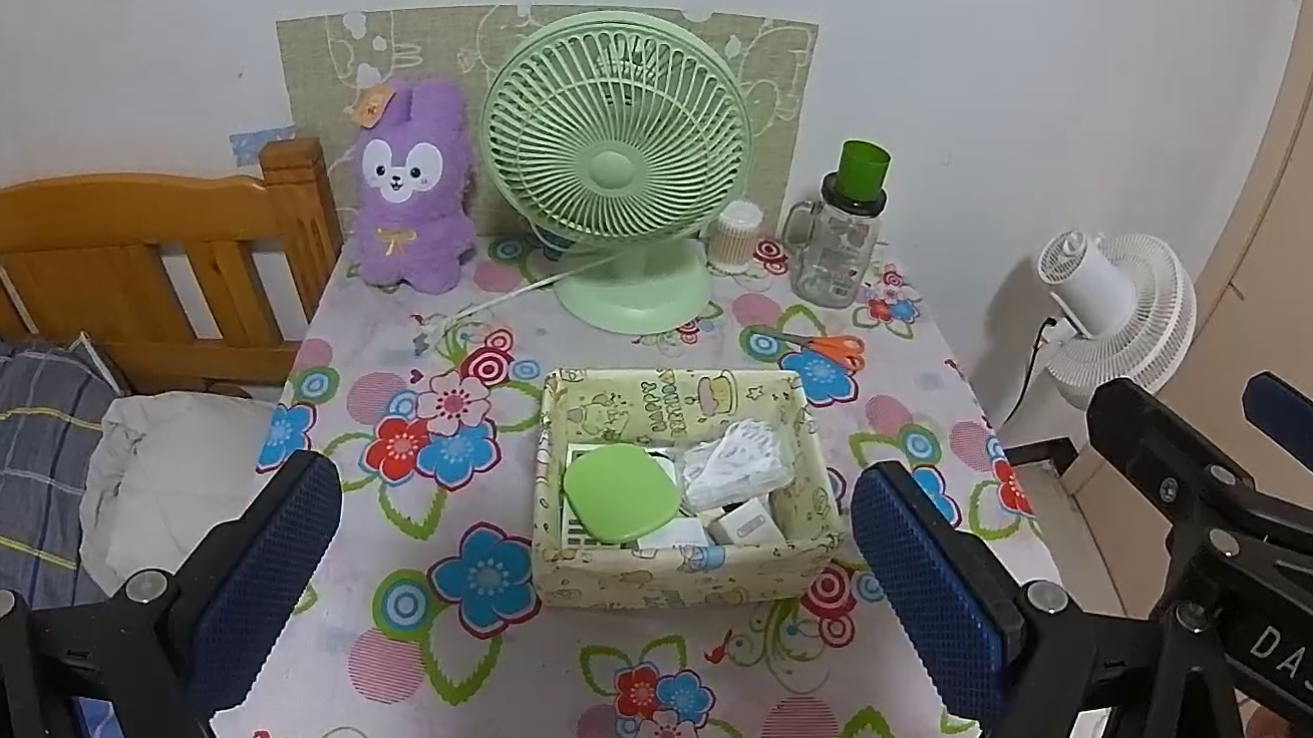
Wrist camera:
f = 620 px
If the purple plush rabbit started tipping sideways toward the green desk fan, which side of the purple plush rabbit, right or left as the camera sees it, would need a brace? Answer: right
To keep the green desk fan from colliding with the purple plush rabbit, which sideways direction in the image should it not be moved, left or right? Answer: left
